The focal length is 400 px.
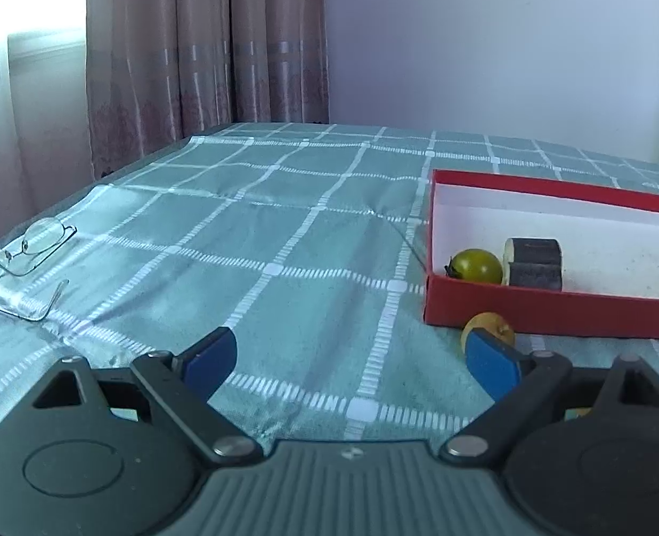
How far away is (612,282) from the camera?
243 mm

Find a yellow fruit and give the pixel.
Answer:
(485, 325)

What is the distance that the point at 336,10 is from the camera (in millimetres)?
1144

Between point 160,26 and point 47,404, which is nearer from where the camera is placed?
point 47,404

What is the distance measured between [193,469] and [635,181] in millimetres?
626

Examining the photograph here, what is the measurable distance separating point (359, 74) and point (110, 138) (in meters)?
0.844

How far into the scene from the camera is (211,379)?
0.394 feet

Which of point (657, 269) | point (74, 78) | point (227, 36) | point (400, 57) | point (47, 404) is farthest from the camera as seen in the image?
point (400, 57)

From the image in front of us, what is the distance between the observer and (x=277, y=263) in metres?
0.285

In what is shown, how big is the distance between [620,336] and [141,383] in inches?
9.73

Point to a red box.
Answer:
(602,311)

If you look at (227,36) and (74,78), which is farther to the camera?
(227,36)

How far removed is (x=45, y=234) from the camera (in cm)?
33.1

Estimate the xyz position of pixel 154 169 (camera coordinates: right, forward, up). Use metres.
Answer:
(-0.244, 0.501, 0.132)

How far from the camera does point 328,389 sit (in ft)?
0.606

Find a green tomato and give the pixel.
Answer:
[475,265]

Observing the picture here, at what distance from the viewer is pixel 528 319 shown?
201 millimetres

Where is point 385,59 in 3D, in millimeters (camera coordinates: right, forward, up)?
(177, 1152, 672)

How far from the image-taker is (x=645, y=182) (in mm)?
441

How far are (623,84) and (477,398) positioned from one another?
1133 mm
